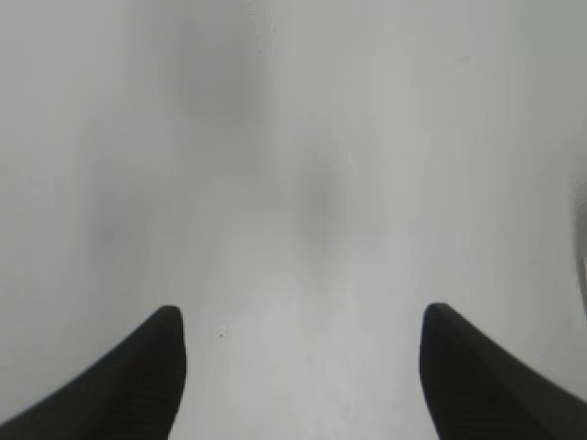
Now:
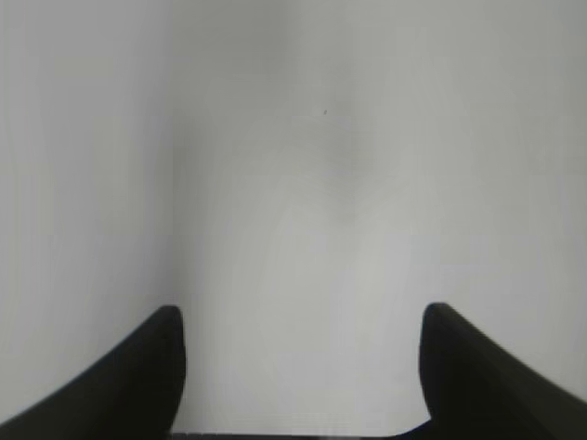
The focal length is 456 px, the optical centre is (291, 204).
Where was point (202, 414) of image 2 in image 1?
out of view
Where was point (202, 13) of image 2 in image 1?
[55, 231]
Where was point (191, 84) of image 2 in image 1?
[42, 314]
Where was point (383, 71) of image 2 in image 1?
[266, 292]
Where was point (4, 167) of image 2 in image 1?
out of view
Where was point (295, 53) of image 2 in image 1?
[166, 273]
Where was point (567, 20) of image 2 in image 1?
[459, 233]
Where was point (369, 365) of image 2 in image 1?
out of view
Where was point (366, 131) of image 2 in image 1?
[252, 361]
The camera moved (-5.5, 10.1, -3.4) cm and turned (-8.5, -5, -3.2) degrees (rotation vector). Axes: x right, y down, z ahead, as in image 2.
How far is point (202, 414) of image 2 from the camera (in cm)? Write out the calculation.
In image 1: out of view, so can't triangulate
Estimated depth ≈ 34.8 cm
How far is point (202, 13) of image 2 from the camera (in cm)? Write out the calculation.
In image 1: (55, 231)
Lens distortion: small
With the camera's turn undone = (55, 231) rotated by (8.5, 5, 3.2) degrees = (103, 152)
Disparity in y = 152 - 13 = 139 px
Pixels from centre = 152 - 204 = -52 px
Depth = (focal length × move down - pixels from centre × move ahead) / disparity = (456 × 10.1 - (-52) × (-3.4)) / 139 = (4605.6 - 176.8) / 139 = 4428.8 / 139 = 31.9 cm
